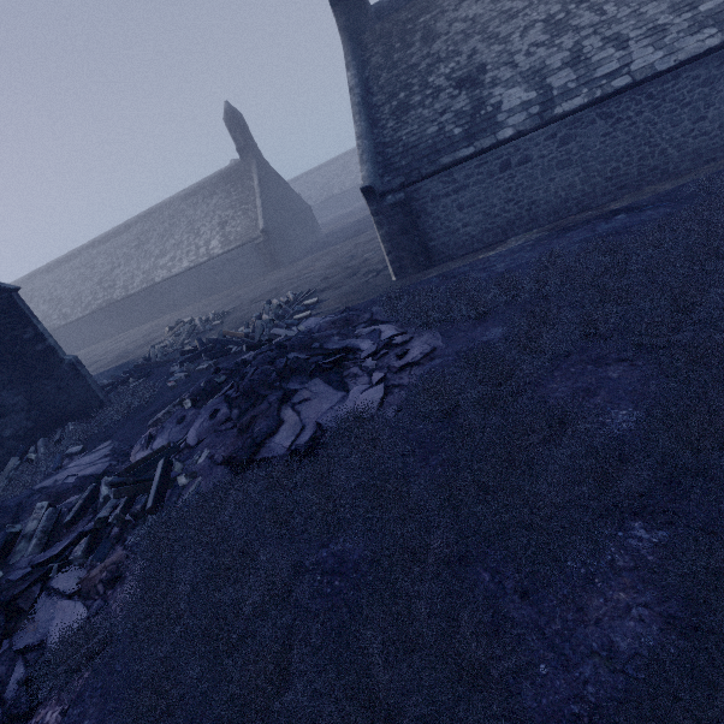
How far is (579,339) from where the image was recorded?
19.6 ft

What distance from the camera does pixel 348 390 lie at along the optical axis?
765cm

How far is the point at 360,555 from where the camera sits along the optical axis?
4156mm

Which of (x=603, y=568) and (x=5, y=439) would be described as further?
(x=5, y=439)

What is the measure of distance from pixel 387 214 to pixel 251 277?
867 inches

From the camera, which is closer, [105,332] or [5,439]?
[5,439]

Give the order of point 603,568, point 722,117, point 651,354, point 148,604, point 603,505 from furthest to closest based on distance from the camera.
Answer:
point 722,117
point 651,354
point 148,604
point 603,505
point 603,568

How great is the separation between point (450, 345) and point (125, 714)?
6.89m

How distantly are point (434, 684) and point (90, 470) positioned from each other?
30.6 ft

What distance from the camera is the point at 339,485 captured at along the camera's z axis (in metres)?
4.89

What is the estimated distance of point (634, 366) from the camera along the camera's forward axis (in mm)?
5193

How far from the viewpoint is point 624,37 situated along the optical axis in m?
10.8

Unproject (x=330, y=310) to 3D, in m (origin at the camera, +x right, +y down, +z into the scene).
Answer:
(-1.15, -1.83, 13.76)

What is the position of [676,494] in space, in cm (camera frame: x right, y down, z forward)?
(286, 121, 353)

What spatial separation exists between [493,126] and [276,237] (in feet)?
74.7

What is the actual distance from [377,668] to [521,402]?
3.35m

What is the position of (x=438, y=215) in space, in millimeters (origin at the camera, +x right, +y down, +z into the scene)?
(2529, -4857, 12790)

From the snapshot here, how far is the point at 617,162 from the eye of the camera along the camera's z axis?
37.4ft

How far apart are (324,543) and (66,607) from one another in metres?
3.75

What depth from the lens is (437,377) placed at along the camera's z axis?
619cm

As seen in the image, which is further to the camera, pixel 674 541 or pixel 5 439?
pixel 5 439

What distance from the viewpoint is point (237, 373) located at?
9.67m

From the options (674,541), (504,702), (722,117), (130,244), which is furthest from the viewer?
(130,244)
